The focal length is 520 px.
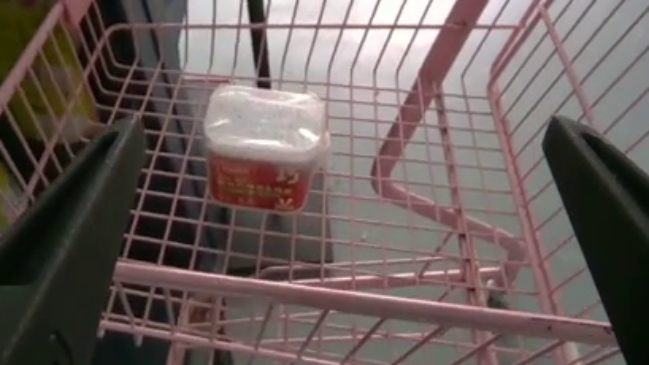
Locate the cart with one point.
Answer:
[433,24]

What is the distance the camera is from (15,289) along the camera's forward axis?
76 mm

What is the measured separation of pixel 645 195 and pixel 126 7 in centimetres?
49.8

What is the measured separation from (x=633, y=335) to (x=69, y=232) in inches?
3.91

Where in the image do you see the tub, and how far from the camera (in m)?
[262,149], 0.359 m

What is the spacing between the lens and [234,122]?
0.365 meters

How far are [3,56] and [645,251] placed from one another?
59.9cm

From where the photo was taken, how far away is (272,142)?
14.16 inches

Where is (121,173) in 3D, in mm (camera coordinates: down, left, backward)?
(-2, 45, -111)

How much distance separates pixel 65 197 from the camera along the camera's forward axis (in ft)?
0.314

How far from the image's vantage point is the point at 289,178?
380 mm

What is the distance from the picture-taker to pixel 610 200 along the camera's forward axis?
3.89 inches

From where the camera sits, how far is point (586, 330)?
0.231m

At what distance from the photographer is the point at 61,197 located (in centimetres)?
9.5

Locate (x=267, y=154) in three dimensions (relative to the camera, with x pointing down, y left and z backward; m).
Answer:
(-0.019, 0.041, -0.360)
